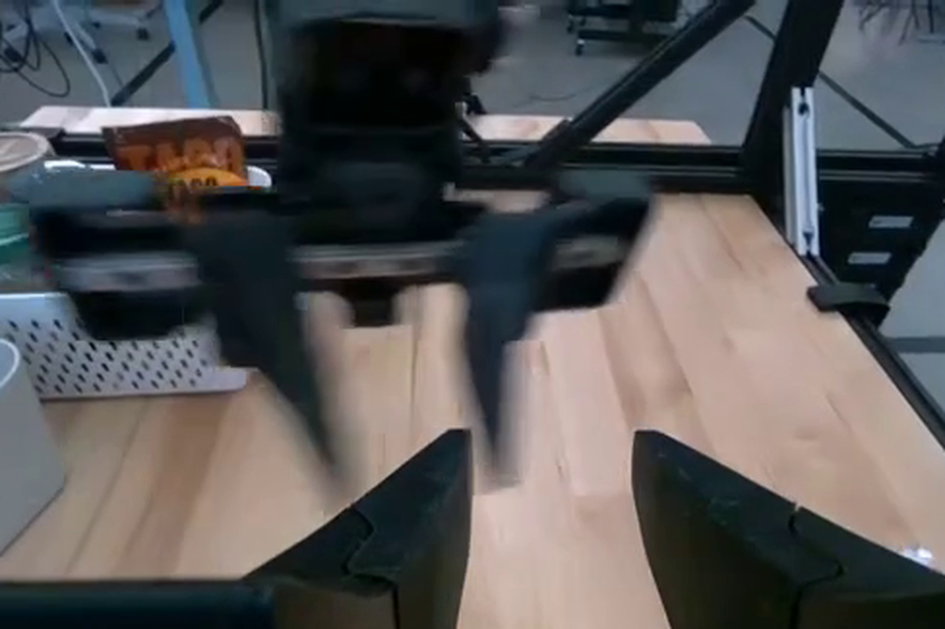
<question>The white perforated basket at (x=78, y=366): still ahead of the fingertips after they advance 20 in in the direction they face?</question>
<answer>No.</answer>
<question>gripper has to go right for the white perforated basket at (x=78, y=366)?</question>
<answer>No.</answer>
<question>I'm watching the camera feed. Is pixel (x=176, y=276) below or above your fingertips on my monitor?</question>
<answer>Above.</answer>
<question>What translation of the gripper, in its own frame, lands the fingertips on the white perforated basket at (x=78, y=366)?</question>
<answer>Left by 10.0 in, then down by 2.9 in, then forward by 9.3 in.</answer>
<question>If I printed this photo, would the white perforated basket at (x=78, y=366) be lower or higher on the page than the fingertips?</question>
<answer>Higher.</answer>
